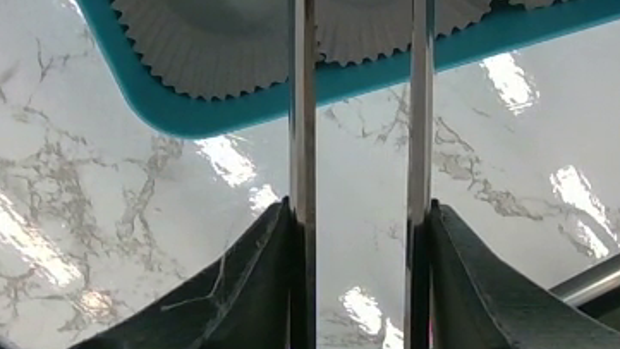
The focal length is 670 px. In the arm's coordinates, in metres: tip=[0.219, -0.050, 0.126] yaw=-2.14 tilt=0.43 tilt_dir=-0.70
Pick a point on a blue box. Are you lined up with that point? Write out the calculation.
Blue box: at (236, 107)
Where the gripper would land: (346, 102)
Error right in the image ≈ -0.036 m
Error up in the image ≈ -0.007 m
Image right, in the arm's axes = (cos(yaw), sin(yaw)) = (cos(-2.14), sin(-2.14)) = (-0.539, -0.842)
Image up, in the arm's axes = (-sin(yaw), cos(yaw)) = (0.842, -0.539)
Move = error right × image right + error up × image up = -0.036 × (-0.539, -0.842) + (-0.007) × (0.842, -0.539) = (0.014, 0.034) m
Target = tip + move = (0.219, -0.050) + (0.014, 0.034) = (0.233, -0.016) m
Distance to move = √(0.014² + 0.034²) = 0.037 m
Lined up (within 0.02 m)? 0.037 ≥ 0.02, so no
